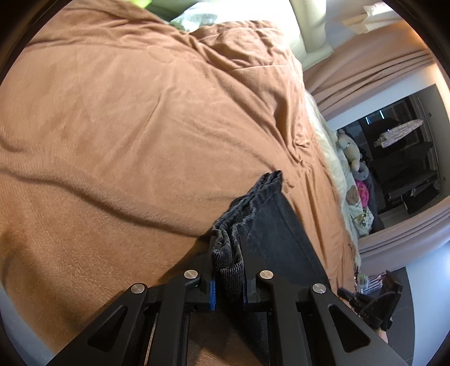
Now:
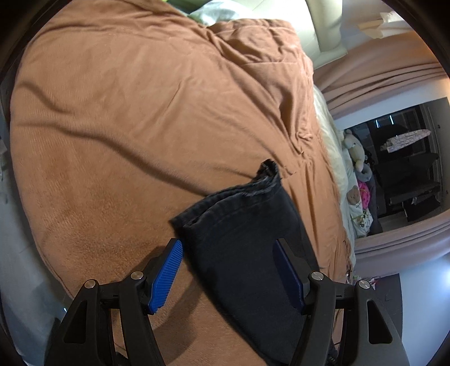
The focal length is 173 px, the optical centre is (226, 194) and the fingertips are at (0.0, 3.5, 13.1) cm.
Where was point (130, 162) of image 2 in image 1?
[97, 210]
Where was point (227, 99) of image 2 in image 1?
[217, 110]
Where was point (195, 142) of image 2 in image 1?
[182, 168]
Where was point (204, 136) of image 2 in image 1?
[193, 158]
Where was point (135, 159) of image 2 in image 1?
[103, 206]
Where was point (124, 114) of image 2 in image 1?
[88, 143]
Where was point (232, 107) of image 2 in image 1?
[223, 119]
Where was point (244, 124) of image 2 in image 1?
[238, 138]
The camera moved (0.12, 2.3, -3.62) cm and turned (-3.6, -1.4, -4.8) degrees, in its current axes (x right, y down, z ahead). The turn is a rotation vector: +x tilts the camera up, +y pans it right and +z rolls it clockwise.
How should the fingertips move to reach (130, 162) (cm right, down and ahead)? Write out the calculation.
Match in image 1: (97, 210)
Lens distortion: too large to triangulate
Estimated depth ≈ 11.9 cm
Right of the camera ≈ -7.5 cm
Down from the camera ≈ -2.5 cm
From the fingertips = (right, down, depth) − fingertips = (-7.5, -2.5, 11.9) − (0.0, 3.5, 13.1) = (-7.5, -6.0, -1.2) cm
Would closing now pinch that exact spot? no
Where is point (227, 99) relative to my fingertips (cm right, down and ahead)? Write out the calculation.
Match in image 1: (217, 110)
Lens distortion: too large to triangulate
Estimated depth ≈ 26.9 cm
Right of the camera ≈ 0.3 cm
Down from the camera ≈ -16.5 cm
From the fingertips = (right, down, depth) − fingertips = (0.3, -16.5, 26.9) − (0.0, 3.5, 13.1) = (0.3, -20.0, 13.8) cm
Would closing now pinch that exact spot? no
